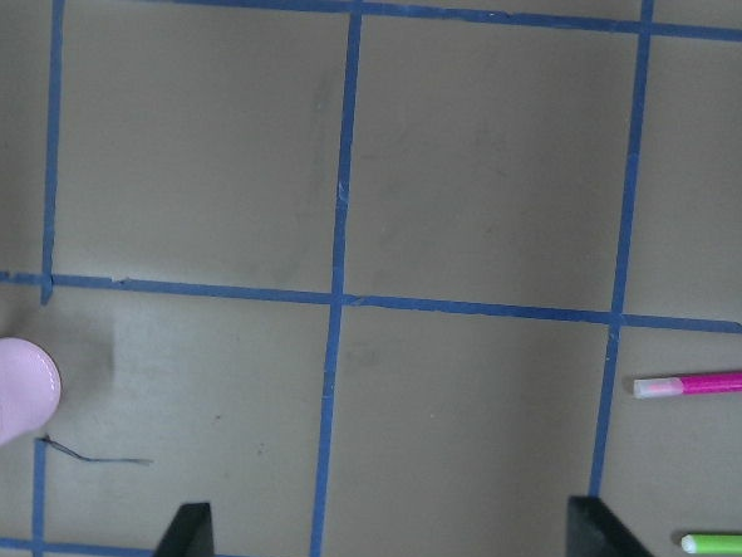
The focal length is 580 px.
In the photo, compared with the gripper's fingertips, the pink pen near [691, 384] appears higher.
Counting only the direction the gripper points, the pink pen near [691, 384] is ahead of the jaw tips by 33 centimetres.
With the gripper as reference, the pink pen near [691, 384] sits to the right.
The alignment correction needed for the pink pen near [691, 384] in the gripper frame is 28 centimetres to the right and 5 centimetres down.
